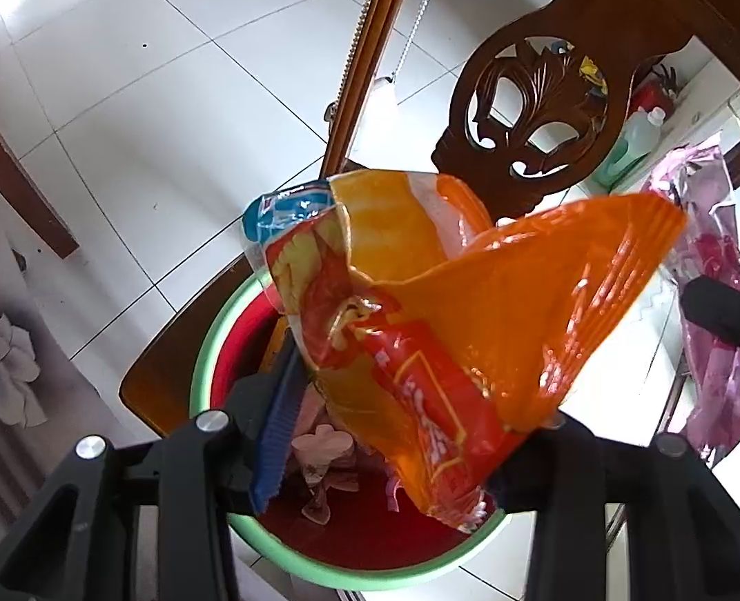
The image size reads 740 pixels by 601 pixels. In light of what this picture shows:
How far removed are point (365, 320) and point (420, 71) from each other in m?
1.451

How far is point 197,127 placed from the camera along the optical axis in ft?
3.394

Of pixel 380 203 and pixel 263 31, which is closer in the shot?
pixel 380 203

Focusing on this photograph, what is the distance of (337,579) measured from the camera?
0.211 meters

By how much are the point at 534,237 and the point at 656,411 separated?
143.7 centimetres

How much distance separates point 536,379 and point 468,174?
41.2 centimetres

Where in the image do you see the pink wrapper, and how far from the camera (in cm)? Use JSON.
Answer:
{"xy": [717, 375], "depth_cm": 11.8}

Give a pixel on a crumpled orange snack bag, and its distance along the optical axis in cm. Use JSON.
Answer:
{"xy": [455, 317], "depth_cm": 8.6}

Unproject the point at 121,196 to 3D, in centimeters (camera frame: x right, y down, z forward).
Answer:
(-63.9, -23.9, 92.8)

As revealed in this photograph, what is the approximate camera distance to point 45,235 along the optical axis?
726mm

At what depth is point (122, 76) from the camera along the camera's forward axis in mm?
1018

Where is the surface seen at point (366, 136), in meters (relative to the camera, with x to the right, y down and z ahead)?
(-0.005, -0.221, 0.544)

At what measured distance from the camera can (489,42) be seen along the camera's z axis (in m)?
0.324

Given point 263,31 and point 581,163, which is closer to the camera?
point 581,163

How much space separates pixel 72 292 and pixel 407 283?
1.028 metres

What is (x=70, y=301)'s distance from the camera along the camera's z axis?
2.706ft

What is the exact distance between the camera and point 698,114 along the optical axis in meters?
0.926

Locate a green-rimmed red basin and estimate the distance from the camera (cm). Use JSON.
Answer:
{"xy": [386, 566], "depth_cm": 23.6}

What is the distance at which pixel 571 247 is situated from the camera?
75 mm

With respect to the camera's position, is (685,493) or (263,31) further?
(263,31)
